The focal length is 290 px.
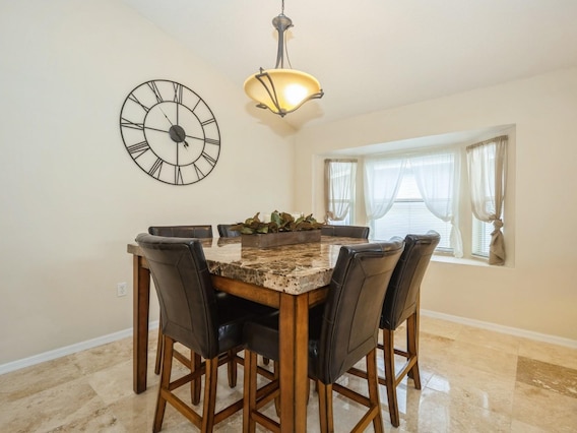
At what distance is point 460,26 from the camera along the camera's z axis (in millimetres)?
2193

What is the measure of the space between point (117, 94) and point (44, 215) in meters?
1.20

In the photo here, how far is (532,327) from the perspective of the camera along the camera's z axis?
252cm

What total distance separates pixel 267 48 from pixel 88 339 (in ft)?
10.2

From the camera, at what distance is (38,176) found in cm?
229

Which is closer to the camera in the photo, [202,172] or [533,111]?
[533,111]

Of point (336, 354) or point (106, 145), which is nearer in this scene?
point (336, 354)

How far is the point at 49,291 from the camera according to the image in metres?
2.36

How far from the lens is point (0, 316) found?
2.18 metres

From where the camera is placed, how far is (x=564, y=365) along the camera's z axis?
6.81 feet

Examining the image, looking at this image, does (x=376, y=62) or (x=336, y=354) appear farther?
(x=376, y=62)

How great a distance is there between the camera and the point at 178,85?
10.1 feet

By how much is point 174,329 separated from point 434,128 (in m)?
3.05

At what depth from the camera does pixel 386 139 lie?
3.41 meters

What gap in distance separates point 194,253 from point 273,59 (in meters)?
2.60

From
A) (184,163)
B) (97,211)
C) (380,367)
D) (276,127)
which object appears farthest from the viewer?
(276,127)

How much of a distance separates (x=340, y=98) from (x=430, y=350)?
275cm

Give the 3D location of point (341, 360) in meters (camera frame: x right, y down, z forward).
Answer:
(0.21, 0.56, 1.12)

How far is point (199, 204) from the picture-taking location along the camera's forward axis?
326cm

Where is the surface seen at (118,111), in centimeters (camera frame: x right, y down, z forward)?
(-152, -94, 268)

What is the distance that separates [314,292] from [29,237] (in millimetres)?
2363

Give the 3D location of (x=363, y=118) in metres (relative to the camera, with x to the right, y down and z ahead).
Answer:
(0.94, -1.23, 3.61)

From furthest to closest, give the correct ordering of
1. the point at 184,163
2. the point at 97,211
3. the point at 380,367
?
the point at 184,163 → the point at 97,211 → the point at 380,367
